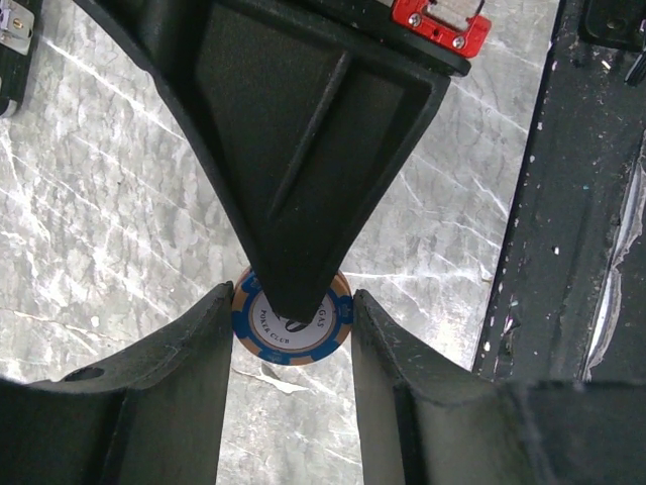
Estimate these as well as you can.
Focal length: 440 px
<question>Of pixel (319, 350) and pixel (134, 87), is the latter farther from the camera?</question>
<answer>yes</answer>
<question>Given 40 millimeters, is pixel (162, 430) nearer the camera than that?</question>
<answer>no</answer>
<question>At what distance from the camera does pixel (566, 194) appear?</question>
<answer>274 millimeters</answer>
<question>What is the direct line distance between pixel (162, 430) and pixel (134, 87)?</question>
<answer>281 millimeters</answer>
<question>Pixel (621, 128) is how far from the camera?</question>
<answer>270 millimeters</answer>
<question>How far does pixel (111, 88) sit from pixel (244, 78)?</question>
<answer>246 millimeters</answer>
<question>Straight-line distance, pixel (319, 350) to pixel (621, 128)?</question>
<answer>248 millimeters</answer>
<question>In this picture, how far from the camera is pixel (244, 78)?</question>
<answer>98 millimeters</answer>
